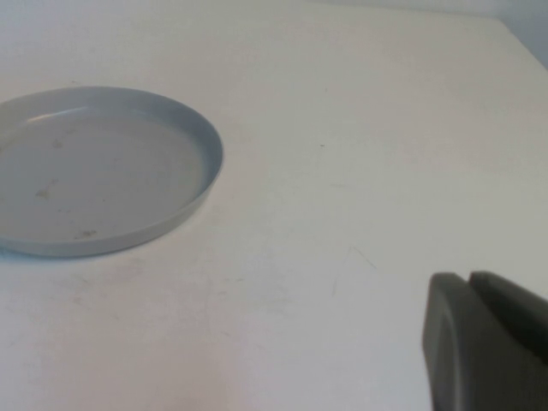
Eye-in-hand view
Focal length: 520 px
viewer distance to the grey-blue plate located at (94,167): 37.0 centimeters
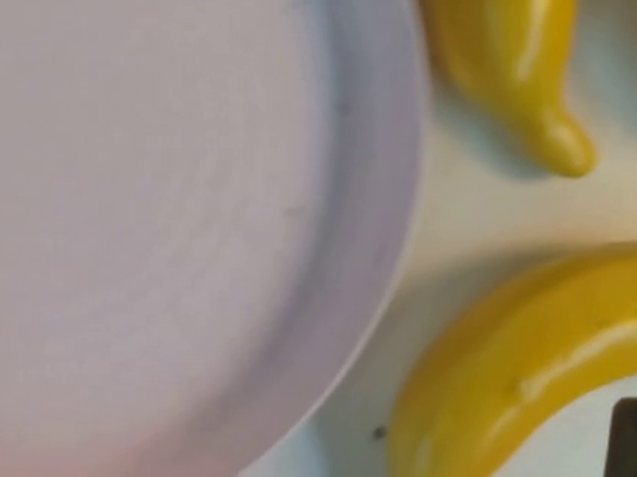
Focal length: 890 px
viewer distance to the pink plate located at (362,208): 22.6 centimeters
